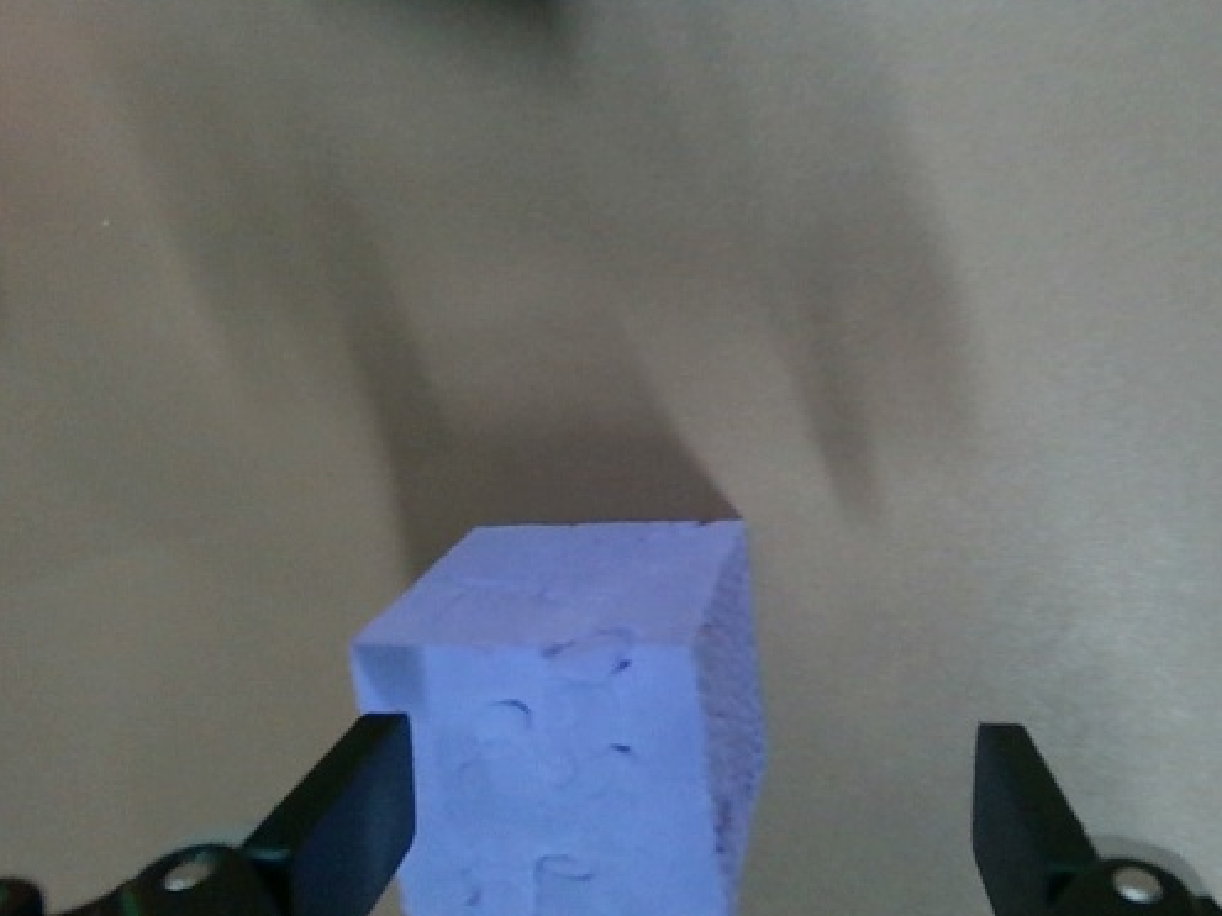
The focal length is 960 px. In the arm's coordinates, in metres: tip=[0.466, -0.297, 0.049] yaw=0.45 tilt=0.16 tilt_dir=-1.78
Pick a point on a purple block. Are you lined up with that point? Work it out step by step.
Purple block: pixel (578, 729)
Spot straight below the gripper: (695, 772)
Offset right in the image ≈ -0.019 m
Offset up in the image ≈ 0.008 m
Image right, in the arm's axes = (cos(yaw), sin(yaw)) = (cos(0.45), sin(0.45)) = (0.900, 0.435)
Image up, in the arm's axes = (-sin(yaw), cos(yaw)) = (-0.435, 0.900)
Move = offset right × image right + offset up × image up = -0.019 × (0.900, 0.435) + 0.008 × (-0.435, 0.900) = (-0.021, -0.001) m
Goal = tip + move = (0.466, -0.297) + (-0.021, -0.001) = (0.445, -0.298) m
Distance to move = √((-0.021)² + (-0.001)²) = 0.021 m
Lined up (within 0.02 m)? 0.021 ≥ 0.02, so no
